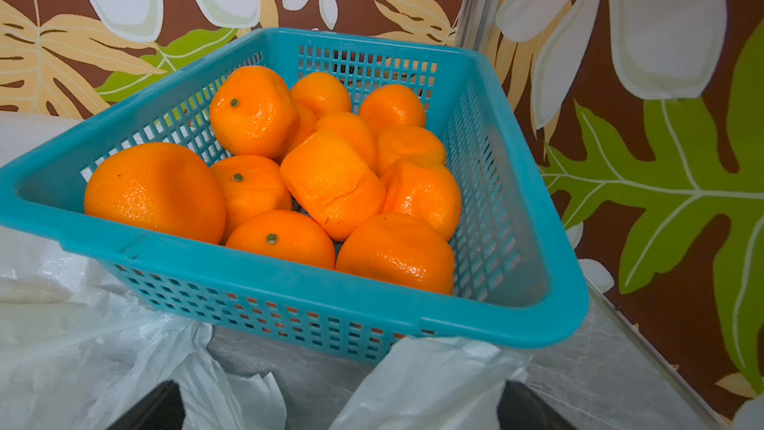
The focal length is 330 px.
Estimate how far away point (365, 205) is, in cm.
22.1
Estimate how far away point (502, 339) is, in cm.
10.8
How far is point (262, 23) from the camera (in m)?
0.408
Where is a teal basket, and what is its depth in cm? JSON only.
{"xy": [527, 310], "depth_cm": 11.4}
